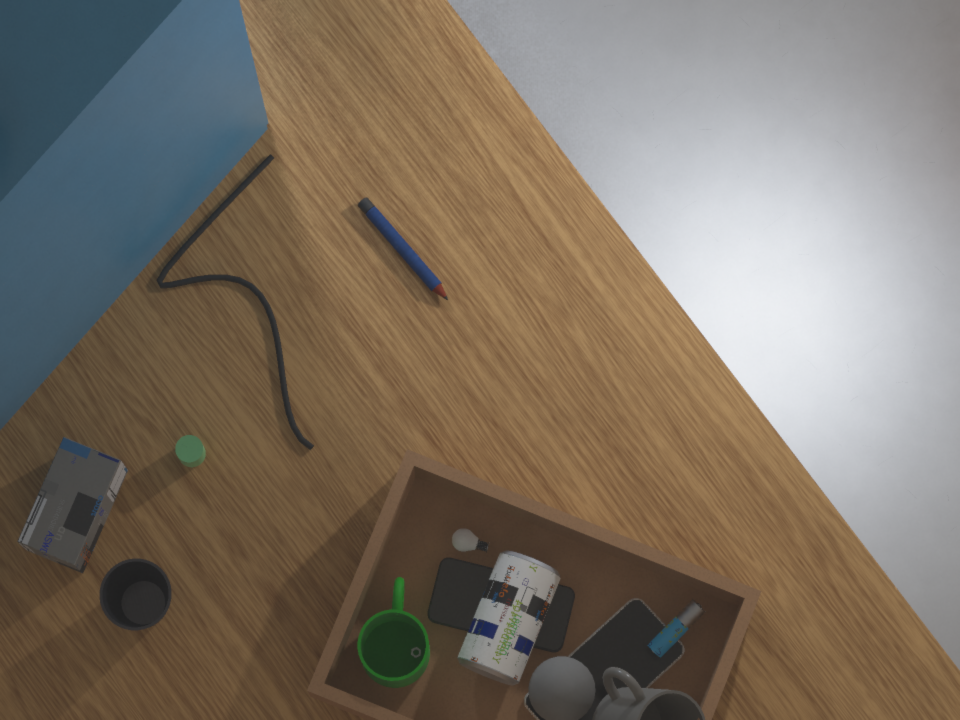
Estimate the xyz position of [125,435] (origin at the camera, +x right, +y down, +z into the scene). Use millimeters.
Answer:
(-364, 77, 3116)

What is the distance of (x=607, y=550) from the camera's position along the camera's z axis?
306.9cm

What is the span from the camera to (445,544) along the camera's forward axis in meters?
3.093

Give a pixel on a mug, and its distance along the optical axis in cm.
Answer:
(394, 644), 306.9 cm

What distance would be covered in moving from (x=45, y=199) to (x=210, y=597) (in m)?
0.566

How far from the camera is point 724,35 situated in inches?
155.99

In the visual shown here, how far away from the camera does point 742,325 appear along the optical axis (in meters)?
3.888

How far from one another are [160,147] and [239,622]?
51.2 centimetres

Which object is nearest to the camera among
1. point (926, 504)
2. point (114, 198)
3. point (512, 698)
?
point (114, 198)

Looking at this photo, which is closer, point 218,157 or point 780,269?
point 218,157

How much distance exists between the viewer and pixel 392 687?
3.060 meters

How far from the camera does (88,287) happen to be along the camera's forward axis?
301.6cm

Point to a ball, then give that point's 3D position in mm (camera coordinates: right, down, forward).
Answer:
[561, 689], at (80, 324, 2991)

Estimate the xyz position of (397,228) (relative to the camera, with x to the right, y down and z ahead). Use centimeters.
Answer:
(-8.6, -13.7, 315.9)

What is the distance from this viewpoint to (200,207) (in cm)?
316.3

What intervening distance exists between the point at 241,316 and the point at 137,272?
0.117 metres

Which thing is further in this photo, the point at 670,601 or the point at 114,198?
the point at 670,601

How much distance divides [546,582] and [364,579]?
0.182m

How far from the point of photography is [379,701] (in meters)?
3.062
